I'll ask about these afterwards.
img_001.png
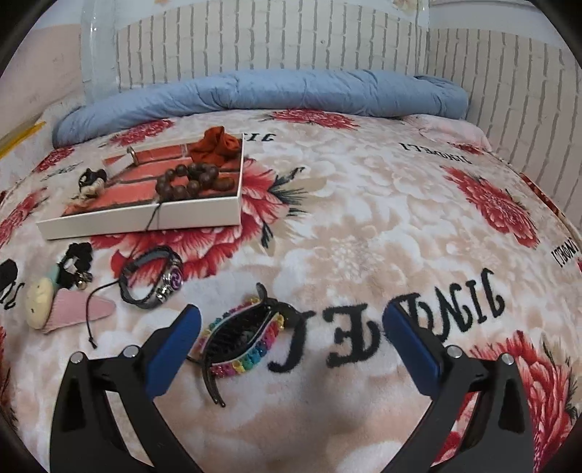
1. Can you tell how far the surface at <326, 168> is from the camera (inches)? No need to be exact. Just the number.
13
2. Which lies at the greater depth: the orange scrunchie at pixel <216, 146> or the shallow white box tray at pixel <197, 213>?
orange scrunchie
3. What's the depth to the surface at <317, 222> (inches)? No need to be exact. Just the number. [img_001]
10
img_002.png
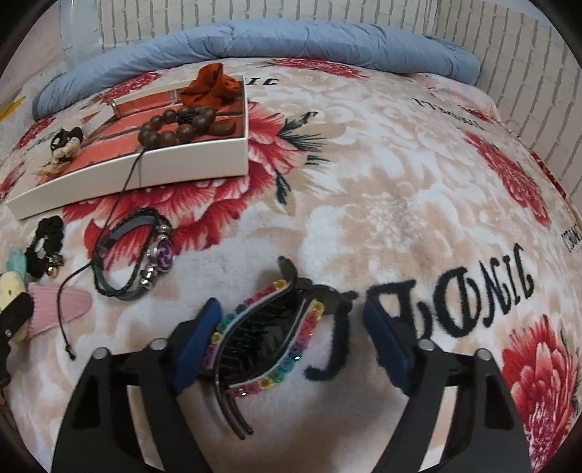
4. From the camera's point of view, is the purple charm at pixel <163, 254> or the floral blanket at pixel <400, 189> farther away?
floral blanket
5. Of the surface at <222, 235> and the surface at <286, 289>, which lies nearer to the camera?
surface at <286, 289>
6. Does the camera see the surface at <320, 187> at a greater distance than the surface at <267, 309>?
yes
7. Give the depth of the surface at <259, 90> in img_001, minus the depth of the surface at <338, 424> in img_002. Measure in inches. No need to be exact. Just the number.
23
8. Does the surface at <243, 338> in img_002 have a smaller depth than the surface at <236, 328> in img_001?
yes
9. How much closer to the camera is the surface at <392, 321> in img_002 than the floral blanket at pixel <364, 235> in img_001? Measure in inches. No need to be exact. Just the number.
6
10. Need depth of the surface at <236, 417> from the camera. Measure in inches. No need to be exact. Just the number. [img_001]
4
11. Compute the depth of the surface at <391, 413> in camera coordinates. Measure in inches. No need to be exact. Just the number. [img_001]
4
